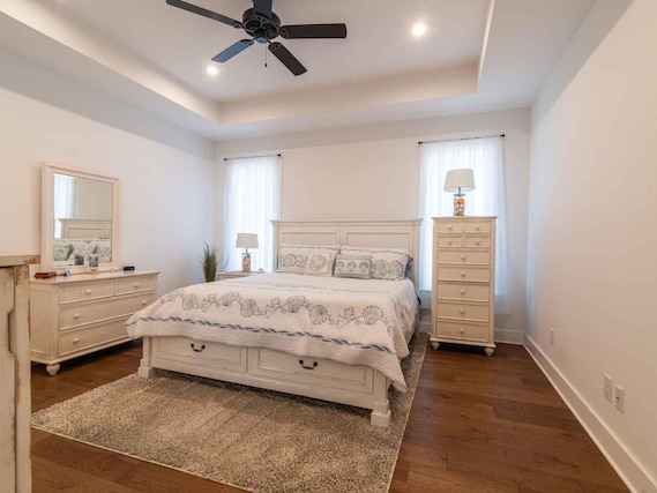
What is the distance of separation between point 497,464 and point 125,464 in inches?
71.8

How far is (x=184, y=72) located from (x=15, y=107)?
4.86ft

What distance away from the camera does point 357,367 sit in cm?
201

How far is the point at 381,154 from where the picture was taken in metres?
4.11

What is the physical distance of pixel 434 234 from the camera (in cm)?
337

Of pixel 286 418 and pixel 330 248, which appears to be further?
pixel 330 248

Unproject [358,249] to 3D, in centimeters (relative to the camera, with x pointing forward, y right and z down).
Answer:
(380, 35, 4)

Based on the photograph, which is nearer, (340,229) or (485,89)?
(485,89)

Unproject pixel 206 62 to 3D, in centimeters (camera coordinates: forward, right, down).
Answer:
(331, -124, -186)

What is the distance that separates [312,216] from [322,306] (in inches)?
95.6

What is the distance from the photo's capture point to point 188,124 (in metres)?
4.27

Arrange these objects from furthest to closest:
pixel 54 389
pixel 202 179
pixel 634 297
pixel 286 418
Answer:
pixel 202 179 > pixel 54 389 > pixel 286 418 > pixel 634 297

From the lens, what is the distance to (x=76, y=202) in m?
3.18

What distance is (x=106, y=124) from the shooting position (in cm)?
346

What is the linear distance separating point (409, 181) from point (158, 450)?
349cm

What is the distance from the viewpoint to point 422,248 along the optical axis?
387cm

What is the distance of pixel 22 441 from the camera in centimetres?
66

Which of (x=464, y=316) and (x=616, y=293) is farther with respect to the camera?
(x=464, y=316)

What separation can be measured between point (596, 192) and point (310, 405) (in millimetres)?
2211

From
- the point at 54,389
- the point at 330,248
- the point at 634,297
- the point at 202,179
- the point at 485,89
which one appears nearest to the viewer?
the point at 634,297

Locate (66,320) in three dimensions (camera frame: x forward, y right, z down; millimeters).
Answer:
(2711, -2168, 612)

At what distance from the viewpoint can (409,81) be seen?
3.47 metres

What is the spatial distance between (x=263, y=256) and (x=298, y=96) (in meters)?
2.18
